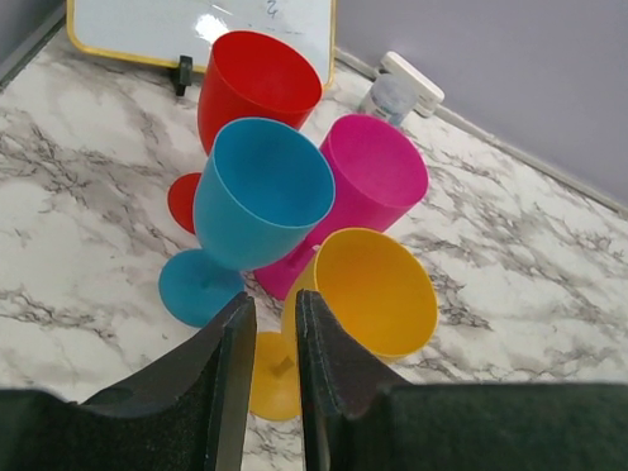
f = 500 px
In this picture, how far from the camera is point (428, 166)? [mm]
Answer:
Roughly 661 mm.
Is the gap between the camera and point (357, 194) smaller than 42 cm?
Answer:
Yes
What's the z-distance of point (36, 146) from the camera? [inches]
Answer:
Around 16.8 in.
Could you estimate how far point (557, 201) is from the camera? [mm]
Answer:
I'd estimate 758 mm.
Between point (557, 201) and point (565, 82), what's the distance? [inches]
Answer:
Just about 6.8 in.
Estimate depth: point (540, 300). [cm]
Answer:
Maybe 61.5 cm.
